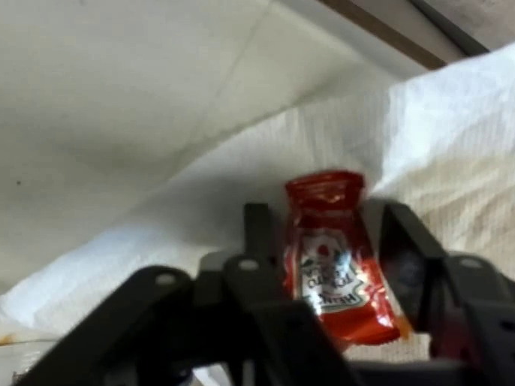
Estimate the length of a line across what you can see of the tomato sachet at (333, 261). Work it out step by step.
True size: about 5.6 cm
Edges: (307, 175), (358, 344)
Apparent size = sqrt((358 - 307)^2 + (344 - 175)^2) = 177 px
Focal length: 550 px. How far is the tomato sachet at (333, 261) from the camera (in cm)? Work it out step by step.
Distance from the camera = focal length * true size / apparent size = 550 * 5.6 / 177 = 17.4 cm
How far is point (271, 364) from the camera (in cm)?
8.7
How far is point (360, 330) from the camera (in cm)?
17.0
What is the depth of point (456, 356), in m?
0.107
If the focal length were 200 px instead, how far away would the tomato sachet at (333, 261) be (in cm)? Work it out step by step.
Distance from the camera = focal length * true size / apparent size = 200 * 5.6 / 177 = 6.3 cm
